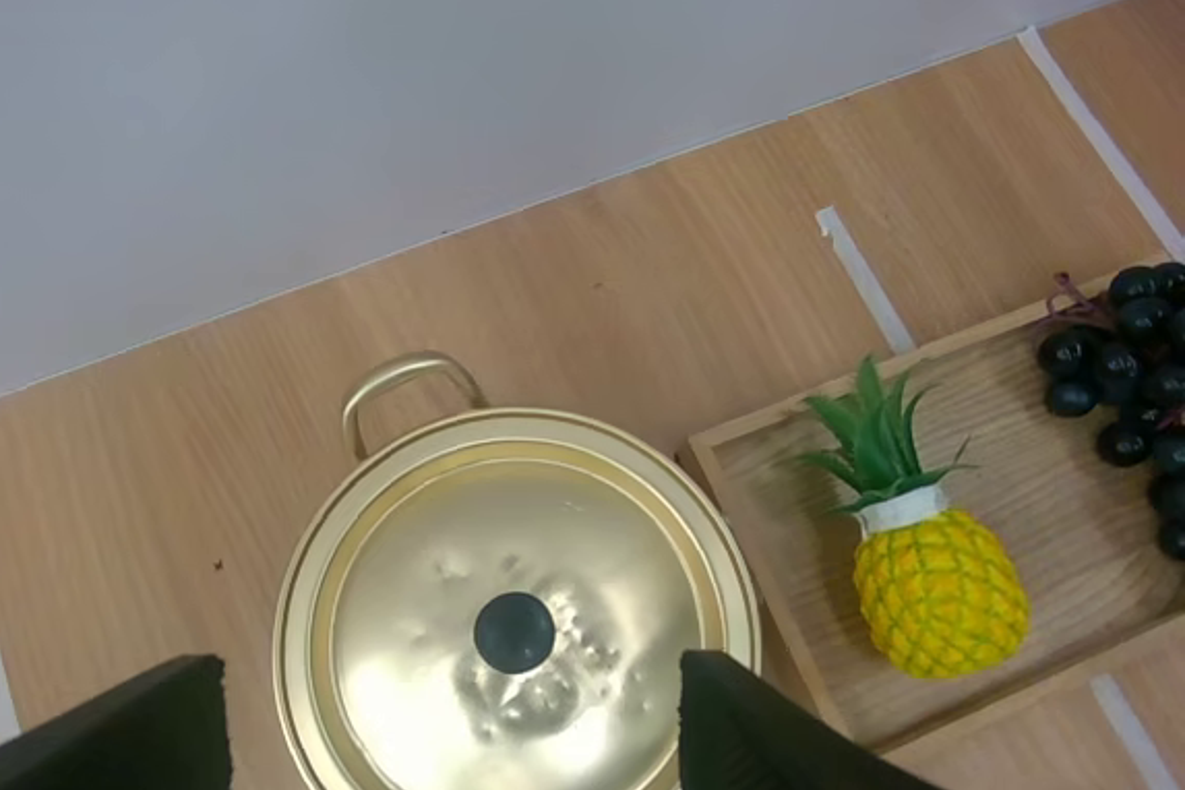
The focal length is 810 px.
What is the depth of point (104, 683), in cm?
34.5
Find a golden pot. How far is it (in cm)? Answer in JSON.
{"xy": [497, 596], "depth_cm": 27.7}
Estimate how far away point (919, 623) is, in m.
0.307
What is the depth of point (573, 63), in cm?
33.1
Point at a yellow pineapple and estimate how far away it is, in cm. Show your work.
Location: (944, 602)
Edge pixels: (855, 391), (971, 670)
Apparent span = √((971 − 855)² + (670 − 391)²) = 302 px
Real span ≈ 11.9 cm
Distance = focal length × real span ÷ apparent span = 810 × 11.9 ÷ 302 = 31.9 cm
